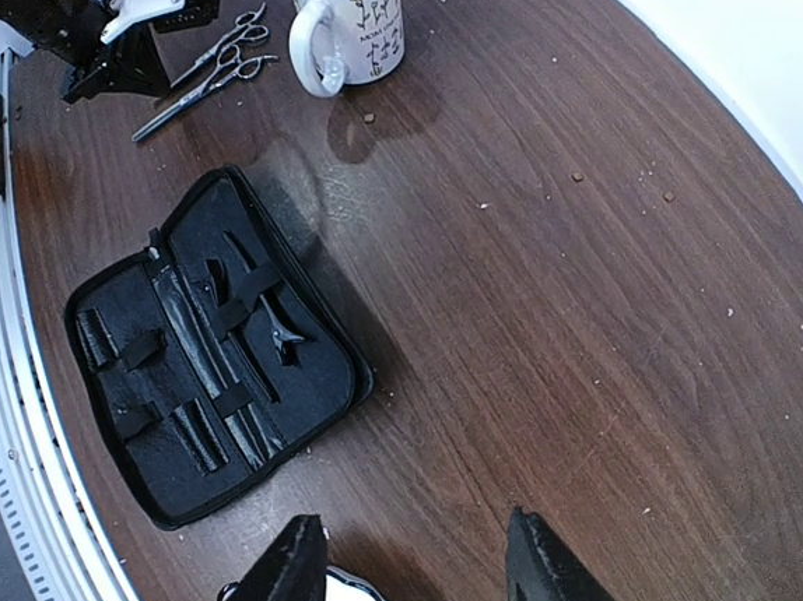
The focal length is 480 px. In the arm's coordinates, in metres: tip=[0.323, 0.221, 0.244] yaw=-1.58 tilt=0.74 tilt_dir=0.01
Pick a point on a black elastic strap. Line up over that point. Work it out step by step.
Black elastic strap: pixel (147, 343)
Going straight down, the gripper lands at: (425, 471)
Error right in the picture ~ -0.215 m
Error up in the picture ~ 0.090 m
Picture right, in the arm's axes = (cos(yaw), sin(yaw)) = (cos(-1.58), sin(-1.58)) = (-0.009, -1.000)
Picture up, in the arm's axes = (-sin(yaw), cos(yaw)) = (1.000, -0.009)
Move = error right * picture right + error up * picture up = -0.215 * (-0.009, -1.000) + 0.090 * (1.000, -0.009) = (0.092, 0.214) m
Target = tip + move = (0.323, 0.221) + (0.092, 0.214) = (0.415, 0.435) m
Length of the move = sqrt(0.092**2 + 0.214**2) = 0.233 m
Lined up before the move (within 0.02 m)? 0.233 >= 0.02, so no
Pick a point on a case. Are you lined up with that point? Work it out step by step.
Case: pixel (213, 352)
Going straight down, the gripper lands at: (425, 471)
Error right in the picture ~ -0.158 m
Error up in the picture ~ 0.085 m
Picture right, in the arm's axes = (cos(yaw), sin(yaw)) = (cos(-1.58), sin(-1.58)) = (-0.009, -1.000)
Picture up, in the arm's axes = (-sin(yaw), cos(yaw)) = (1.000, -0.009)
Move = error right * picture right + error up * picture up = -0.158 * (-0.009, -1.000) + 0.085 * (1.000, -0.009) = (0.086, 0.157) m
Target = tip + move = (0.323, 0.221) + (0.086, 0.157) = (0.409, 0.378) m
Length of the move = sqrt(0.086**2 + 0.157**2) = 0.179 m
Lined up (within 0.02 m)? 0.179 >= 0.02, so no
